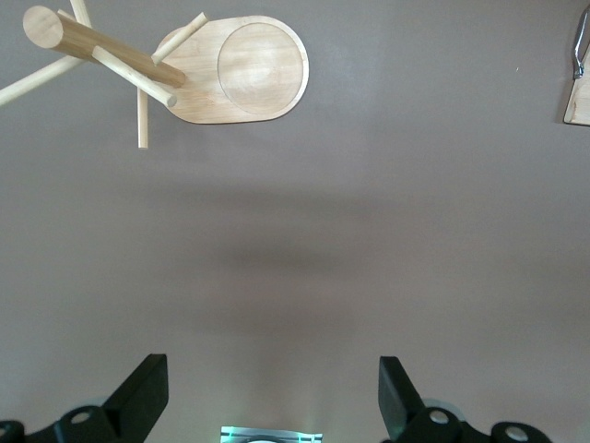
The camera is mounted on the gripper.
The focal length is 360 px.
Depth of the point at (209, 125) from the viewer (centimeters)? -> approximately 52.4 centimeters
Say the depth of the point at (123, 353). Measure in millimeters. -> approximately 630 millimeters
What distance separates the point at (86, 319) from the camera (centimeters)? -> approximately 61.0 centimeters
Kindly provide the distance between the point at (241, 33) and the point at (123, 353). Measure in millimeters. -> approximately 562 millimeters
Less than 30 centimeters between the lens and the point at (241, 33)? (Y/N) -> N
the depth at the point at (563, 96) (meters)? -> approximately 0.517 meters
